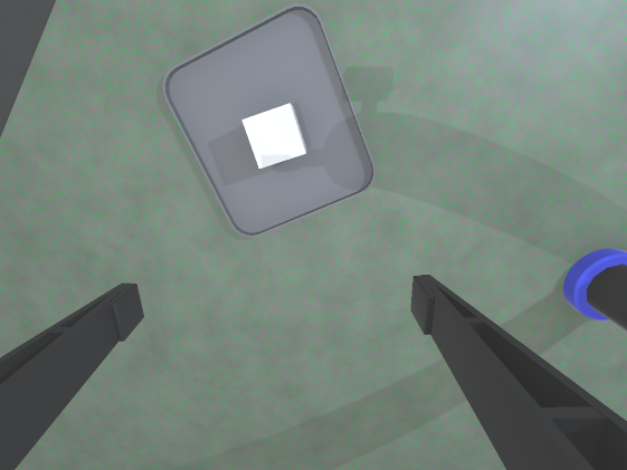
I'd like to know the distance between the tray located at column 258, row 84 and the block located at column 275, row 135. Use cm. 7.5
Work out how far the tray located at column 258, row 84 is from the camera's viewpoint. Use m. 0.339
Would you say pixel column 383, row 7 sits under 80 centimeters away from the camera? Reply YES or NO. YES.
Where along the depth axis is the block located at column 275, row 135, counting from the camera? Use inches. 12.2
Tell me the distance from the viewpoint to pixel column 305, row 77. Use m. 0.337
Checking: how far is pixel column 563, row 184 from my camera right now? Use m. 0.380
